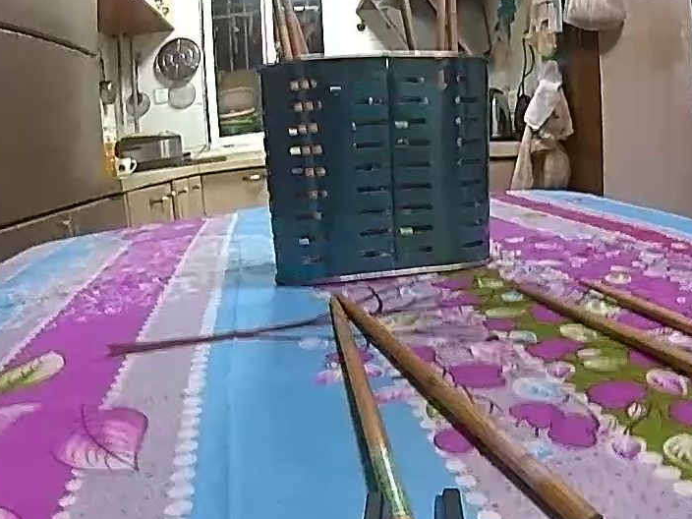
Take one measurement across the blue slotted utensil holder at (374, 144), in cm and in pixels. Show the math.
Physical size ≈ 14.0 cm
Opposite edges: (269, 173), (488, 160)
Size in pixels = √((488 − 269)² + (173 − 160)²) = 219 px
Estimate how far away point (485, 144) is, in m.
0.380
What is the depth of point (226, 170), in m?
3.074
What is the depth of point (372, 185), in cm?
35.7
